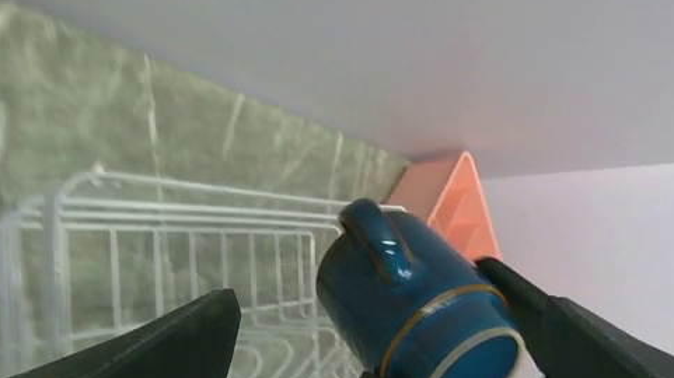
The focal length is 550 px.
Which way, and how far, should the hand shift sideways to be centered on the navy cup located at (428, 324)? right by 1.2 centimetres
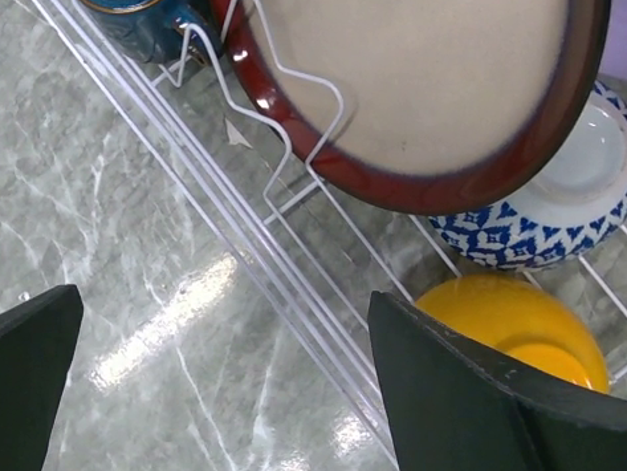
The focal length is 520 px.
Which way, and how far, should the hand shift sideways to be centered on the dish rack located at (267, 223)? right by 1.9 centimetres
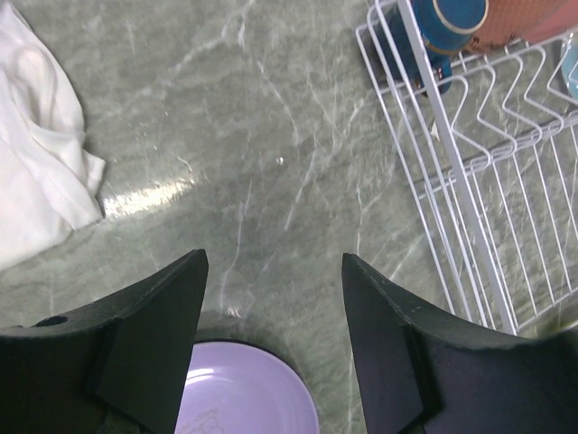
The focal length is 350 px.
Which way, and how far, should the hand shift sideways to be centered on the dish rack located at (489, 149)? right by 23.5 centimetres
